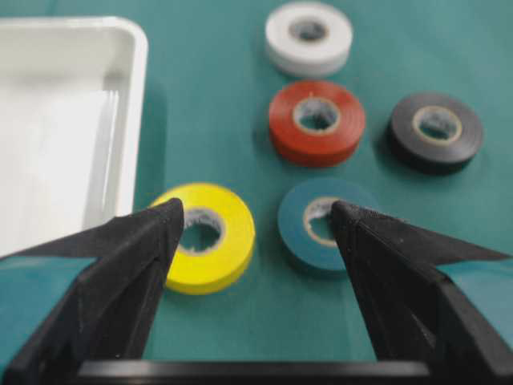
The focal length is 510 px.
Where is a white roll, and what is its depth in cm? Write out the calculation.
Position in the image: (309, 35)
Opposite edges: (266, 39), (352, 39)
Span in the image = 352 - 266 = 86 px
Actual span ≈ 7.3 cm
Depth = focal length × actual span / span in the image = 510 × 7.3 / 86 = 43.3 cm
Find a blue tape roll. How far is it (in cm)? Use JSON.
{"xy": [317, 256], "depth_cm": 32.2}
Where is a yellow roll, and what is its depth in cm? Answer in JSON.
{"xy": [205, 272], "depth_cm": 31.3}
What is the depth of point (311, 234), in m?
0.331
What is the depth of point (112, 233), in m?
0.122
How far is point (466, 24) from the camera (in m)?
0.481
